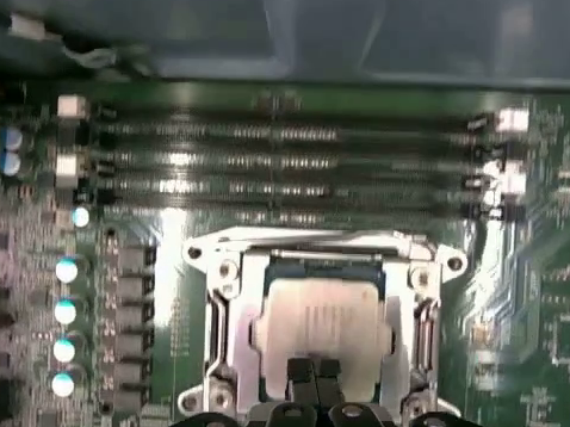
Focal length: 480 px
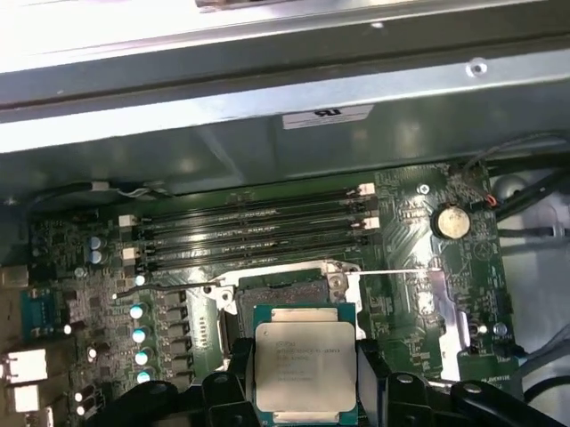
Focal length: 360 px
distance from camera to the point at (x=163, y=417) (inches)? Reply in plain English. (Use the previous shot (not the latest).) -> 7.0 inches.
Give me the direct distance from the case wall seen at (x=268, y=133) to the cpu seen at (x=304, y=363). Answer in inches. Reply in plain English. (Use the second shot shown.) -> ~3.8 inches
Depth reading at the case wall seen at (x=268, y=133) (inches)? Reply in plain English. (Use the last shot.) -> Roughly 5.2 inches.
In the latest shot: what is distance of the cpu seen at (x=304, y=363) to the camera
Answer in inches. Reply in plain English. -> 5.9 inches or so.
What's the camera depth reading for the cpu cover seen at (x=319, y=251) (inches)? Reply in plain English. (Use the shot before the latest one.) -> Roughly 6.7 inches.
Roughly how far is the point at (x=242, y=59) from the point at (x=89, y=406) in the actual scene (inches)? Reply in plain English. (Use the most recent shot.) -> That's roughly 9.2 inches.
